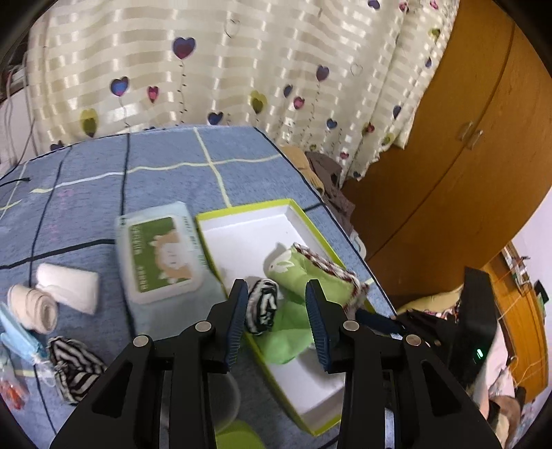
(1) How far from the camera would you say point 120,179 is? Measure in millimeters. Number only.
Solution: 287
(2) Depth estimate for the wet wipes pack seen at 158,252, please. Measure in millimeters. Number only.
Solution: 165
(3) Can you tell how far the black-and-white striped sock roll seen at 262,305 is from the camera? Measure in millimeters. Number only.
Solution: 195
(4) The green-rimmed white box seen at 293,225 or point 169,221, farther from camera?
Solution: green-rimmed white box seen at 293,225
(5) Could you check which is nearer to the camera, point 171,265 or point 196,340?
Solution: point 196,340
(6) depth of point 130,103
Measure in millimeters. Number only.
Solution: 339
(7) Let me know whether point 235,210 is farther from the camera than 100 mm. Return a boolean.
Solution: True
